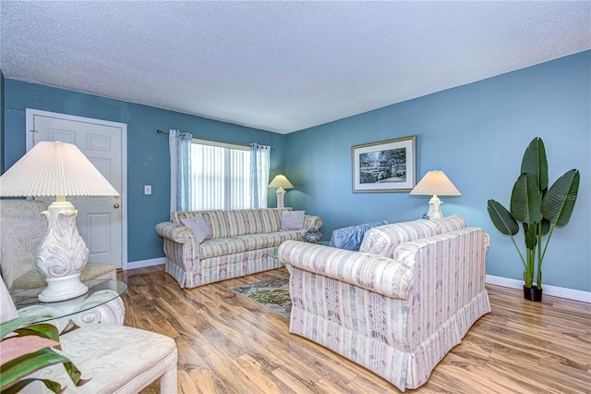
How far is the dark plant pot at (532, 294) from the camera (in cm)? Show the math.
Opposite edges: (523, 293), (542, 293)
True size ≈ 18.6 cm
Size in the image = 542 - 523 = 19 px
Focal length ≈ 270 px
Depth = focal length × true size / size in the image = 270 × 18.6 / 19 = 264.3 cm
